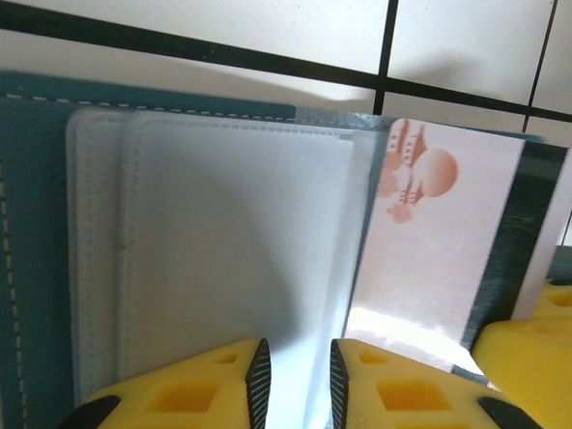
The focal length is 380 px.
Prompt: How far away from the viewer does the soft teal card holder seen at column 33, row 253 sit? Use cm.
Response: roughly 6.3 centimeters

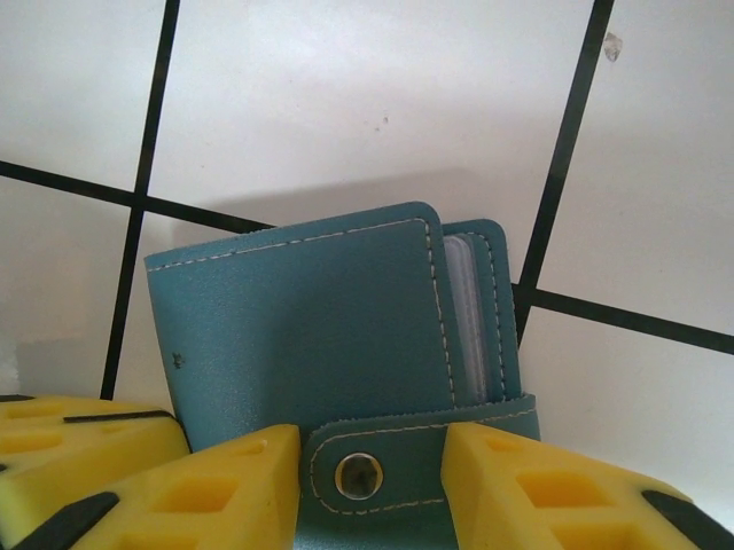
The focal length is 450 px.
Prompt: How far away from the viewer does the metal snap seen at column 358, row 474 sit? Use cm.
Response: roughly 9.1 centimeters

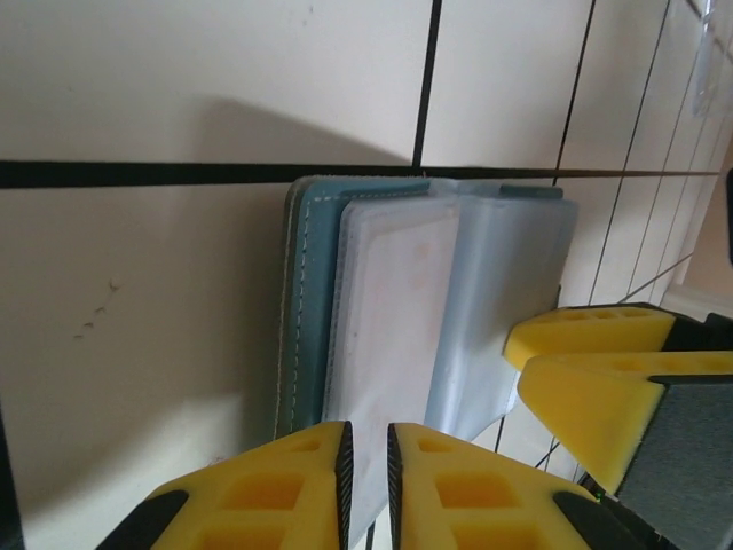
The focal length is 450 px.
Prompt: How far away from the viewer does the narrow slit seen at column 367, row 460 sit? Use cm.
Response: roughly 11.5 centimeters

